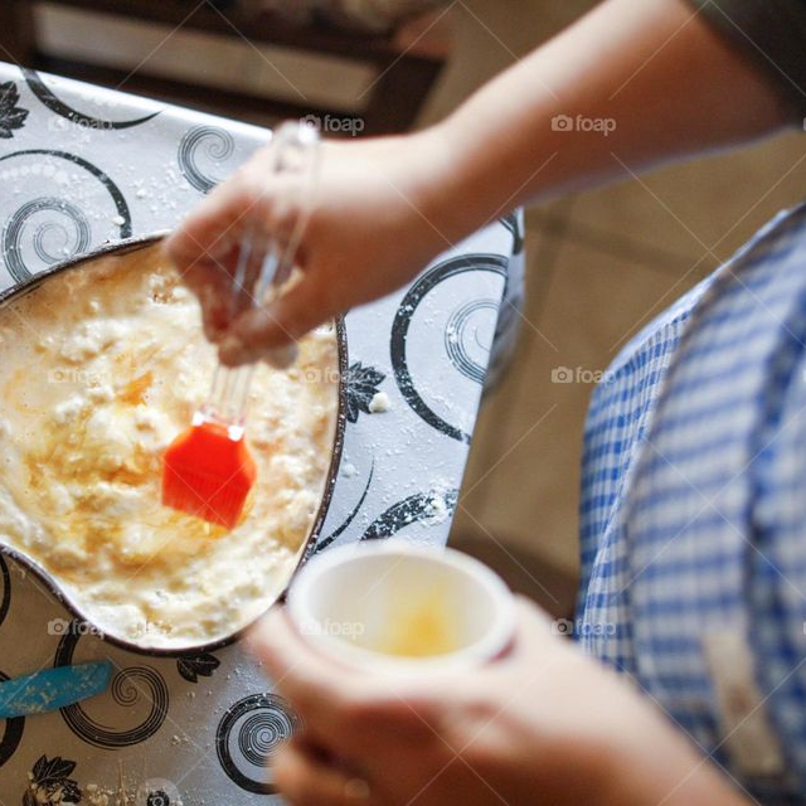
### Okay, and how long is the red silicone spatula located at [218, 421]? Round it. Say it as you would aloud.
twenty centimetres

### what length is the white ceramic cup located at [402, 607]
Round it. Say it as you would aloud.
nine centimetres

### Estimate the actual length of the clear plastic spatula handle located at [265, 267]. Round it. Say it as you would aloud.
fourteen centimetres

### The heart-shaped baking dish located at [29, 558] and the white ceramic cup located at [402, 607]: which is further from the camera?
the heart-shaped baking dish

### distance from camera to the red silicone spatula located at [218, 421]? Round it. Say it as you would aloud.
sixty-two centimetres

